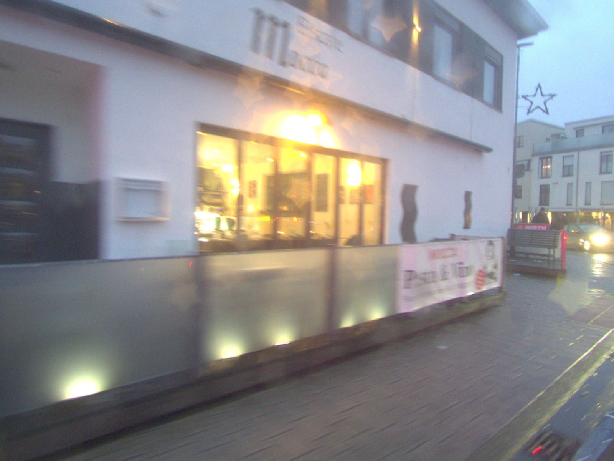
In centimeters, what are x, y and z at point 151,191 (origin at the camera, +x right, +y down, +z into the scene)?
(-193, -47, 478)

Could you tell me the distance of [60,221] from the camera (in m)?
4.97

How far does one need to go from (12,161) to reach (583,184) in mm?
50877

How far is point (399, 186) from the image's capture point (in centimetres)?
820

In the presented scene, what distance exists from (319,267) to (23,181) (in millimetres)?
3917

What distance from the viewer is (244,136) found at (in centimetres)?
572

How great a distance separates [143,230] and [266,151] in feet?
19.5

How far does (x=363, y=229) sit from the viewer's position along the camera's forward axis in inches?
298

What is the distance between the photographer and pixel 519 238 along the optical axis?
40.2 feet

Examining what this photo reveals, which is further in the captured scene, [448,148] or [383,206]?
[448,148]

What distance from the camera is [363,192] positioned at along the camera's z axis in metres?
7.59

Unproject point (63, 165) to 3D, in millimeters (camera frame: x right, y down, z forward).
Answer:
(-3182, -822, 5026)

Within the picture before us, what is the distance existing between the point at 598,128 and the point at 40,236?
52.7 metres

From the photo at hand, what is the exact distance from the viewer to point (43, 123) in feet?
15.9

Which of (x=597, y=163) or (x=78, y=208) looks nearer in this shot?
(x=78, y=208)

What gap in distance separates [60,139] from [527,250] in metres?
12.3

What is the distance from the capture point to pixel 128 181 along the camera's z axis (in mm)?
4529

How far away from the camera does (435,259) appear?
494cm

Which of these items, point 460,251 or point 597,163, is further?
point 597,163

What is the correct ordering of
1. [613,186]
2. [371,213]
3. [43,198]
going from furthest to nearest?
[613,186]
[371,213]
[43,198]

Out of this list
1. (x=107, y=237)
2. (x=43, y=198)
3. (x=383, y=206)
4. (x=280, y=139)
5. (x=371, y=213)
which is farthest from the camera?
(x=371, y=213)

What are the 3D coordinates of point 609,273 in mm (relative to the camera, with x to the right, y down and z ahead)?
(7866, 1074, 9773)

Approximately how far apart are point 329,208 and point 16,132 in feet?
22.2
